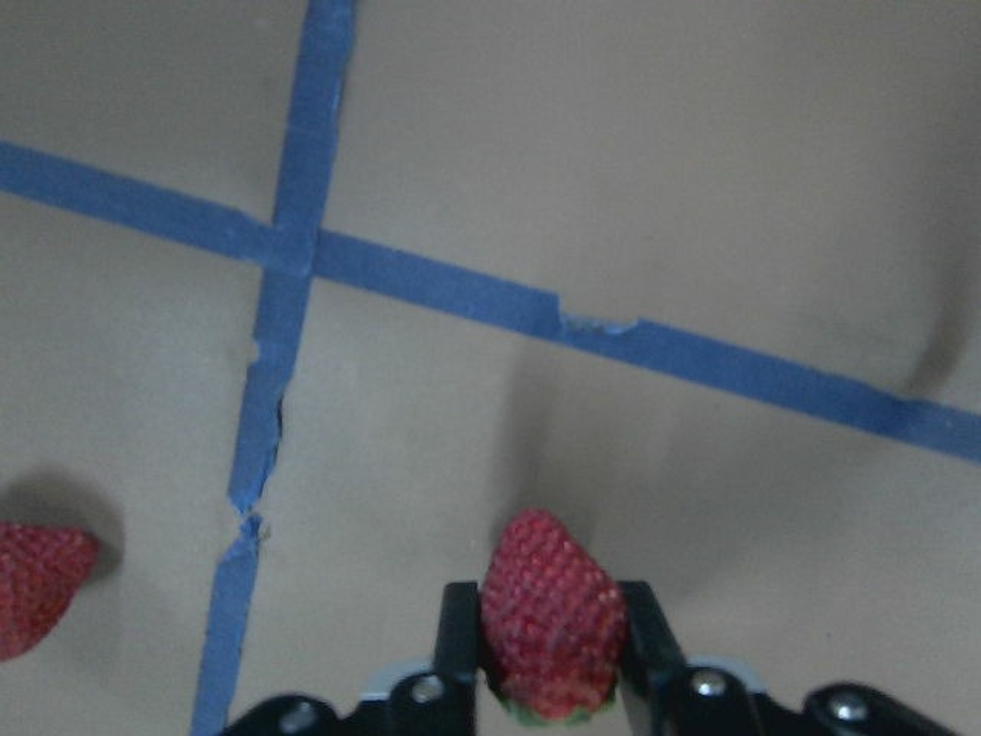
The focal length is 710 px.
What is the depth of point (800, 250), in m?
0.135
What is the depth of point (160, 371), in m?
0.152
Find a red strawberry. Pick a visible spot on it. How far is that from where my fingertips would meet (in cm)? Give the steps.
Where the fingertips would meet: pixel (546, 626), depth ≈ 16.0 cm
Red strawberry: pixel (554, 612), depth ≈ 13.2 cm
Forward = object depth − fingertip depth = 13.2 − 16.0 = -2.8 cm
Right of the fingertips ≈ -0.1 cm
Down from the fingertips ≈ -1.3 cm
Total distance = √(forward² + right² + down²) = √((-2.8)² + (-0.1)² + (-1.3)²) = 3.1 cm
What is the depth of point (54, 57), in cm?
13.2
